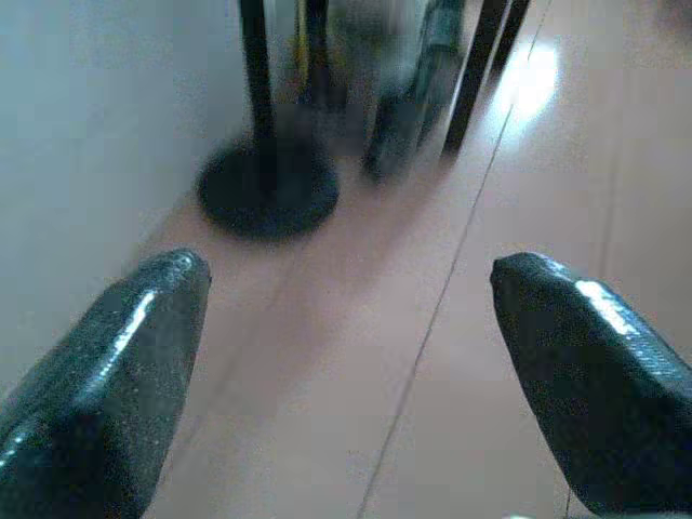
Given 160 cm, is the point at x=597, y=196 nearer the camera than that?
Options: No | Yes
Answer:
Yes
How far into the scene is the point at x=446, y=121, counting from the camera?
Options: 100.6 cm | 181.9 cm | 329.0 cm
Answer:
100.6 cm
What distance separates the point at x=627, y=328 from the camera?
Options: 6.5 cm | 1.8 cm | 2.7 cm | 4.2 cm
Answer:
6.5 cm
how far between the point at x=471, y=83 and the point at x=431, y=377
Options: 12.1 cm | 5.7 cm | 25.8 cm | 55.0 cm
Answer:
55.0 cm
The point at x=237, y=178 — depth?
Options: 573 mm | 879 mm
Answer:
879 mm
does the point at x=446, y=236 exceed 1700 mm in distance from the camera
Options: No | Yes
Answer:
No
